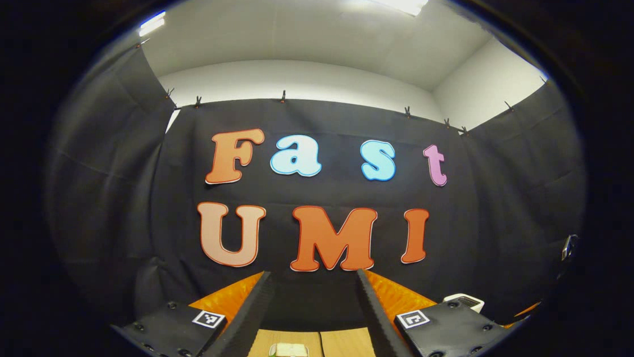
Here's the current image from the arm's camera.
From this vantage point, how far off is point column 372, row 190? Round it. Its depth is about 30 inches.
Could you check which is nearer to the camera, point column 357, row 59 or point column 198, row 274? Point column 198, row 274, I think.
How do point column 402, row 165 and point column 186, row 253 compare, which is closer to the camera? Going with point column 186, row 253.
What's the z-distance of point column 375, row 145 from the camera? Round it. Estimated at 33 inches.
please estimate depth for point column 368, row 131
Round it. The depth is 34 inches.
